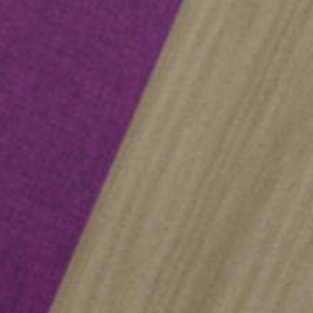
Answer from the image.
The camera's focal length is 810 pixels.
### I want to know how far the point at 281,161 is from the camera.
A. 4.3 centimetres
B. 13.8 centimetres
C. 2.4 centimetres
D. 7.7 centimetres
B.

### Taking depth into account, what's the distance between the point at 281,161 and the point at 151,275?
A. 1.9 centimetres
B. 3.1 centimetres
B.

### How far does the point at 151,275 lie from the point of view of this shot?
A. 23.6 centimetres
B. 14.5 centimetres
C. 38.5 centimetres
B.

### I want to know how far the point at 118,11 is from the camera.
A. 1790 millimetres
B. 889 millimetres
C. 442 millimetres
B.

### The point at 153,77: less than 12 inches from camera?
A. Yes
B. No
A.

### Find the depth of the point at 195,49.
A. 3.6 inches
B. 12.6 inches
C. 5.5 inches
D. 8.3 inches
C.

